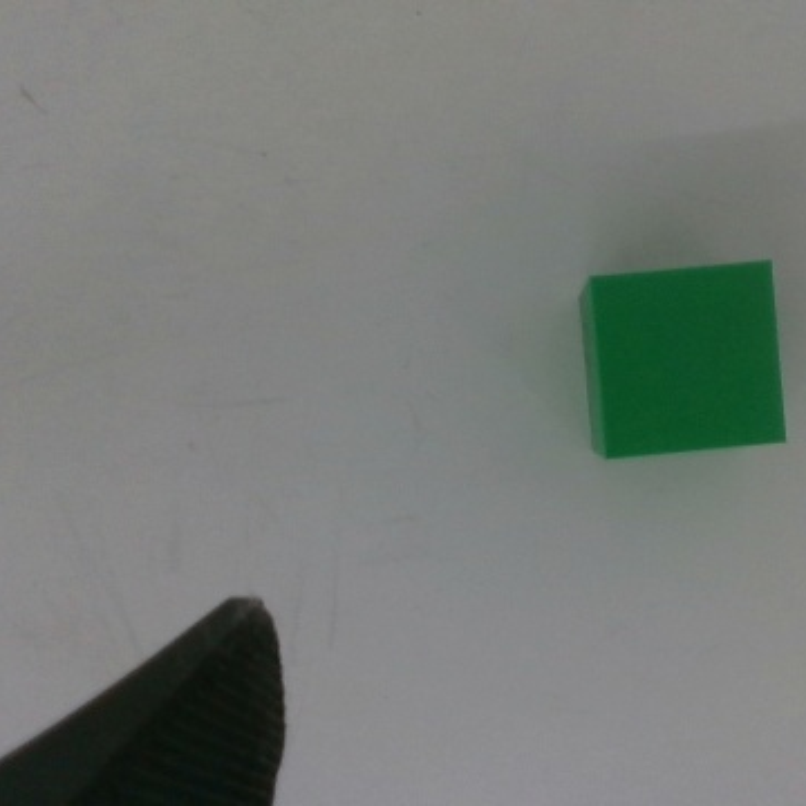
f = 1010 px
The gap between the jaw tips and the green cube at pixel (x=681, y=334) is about 6.3 inches.
